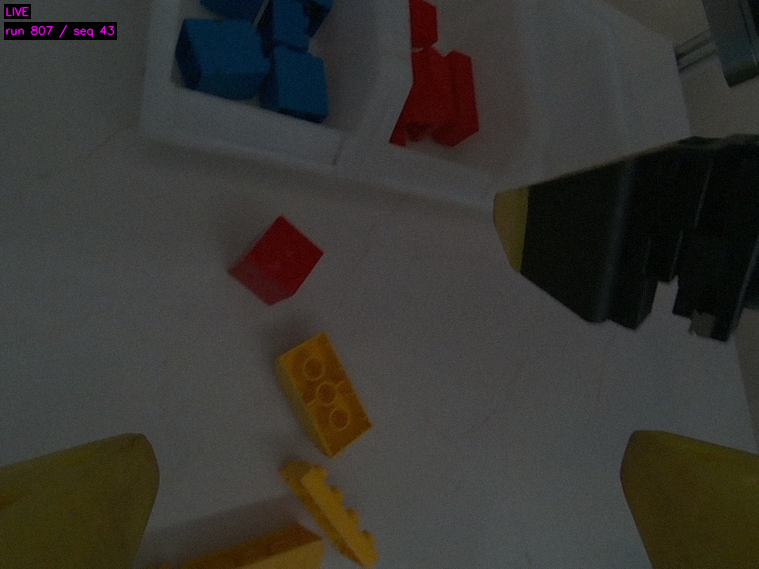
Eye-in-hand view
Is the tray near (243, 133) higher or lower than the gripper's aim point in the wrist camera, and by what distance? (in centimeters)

3.7 up

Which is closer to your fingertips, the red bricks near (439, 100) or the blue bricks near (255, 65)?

blue bricks

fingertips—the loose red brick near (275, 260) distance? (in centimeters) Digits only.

16.5

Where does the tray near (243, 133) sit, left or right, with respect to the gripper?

left

